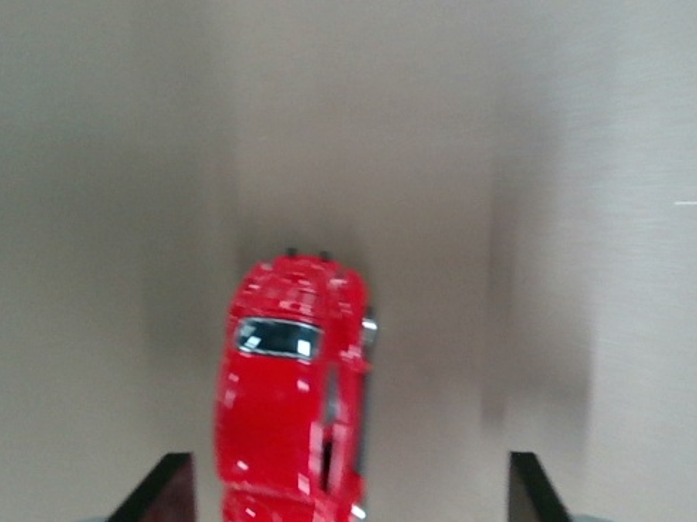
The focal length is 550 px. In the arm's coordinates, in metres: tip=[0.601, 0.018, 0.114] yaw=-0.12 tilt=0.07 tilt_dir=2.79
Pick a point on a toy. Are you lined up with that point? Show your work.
Toy: at (294, 409)
Going straight down, the gripper lands at: (352, 460)
Offset right in the picture ≈ -0.015 m
Offset up in the picture ≈ 0.020 m
Picture right, in the arm's axes = (cos(yaw), sin(yaw)) = (cos(-0.12), sin(-0.12)) = (0.993, -0.120)
Picture up, in the arm's axes = (-sin(yaw), cos(yaw)) = (0.120, 0.993)
Move = offset right × picture right + offset up × picture up = -0.015 × (0.993, -0.120) + 0.020 × (0.120, 0.993) = (-0.012, 0.022) m
Goal = tip + move = (0.601, 0.018) + (-0.012, 0.022) = (0.589, 0.040) m
Length of the move = √((-0.012)² + 0.022²) = 0.025 m
Lined up (within 0.02 m)? 0.025 ≥ 0.02, so no
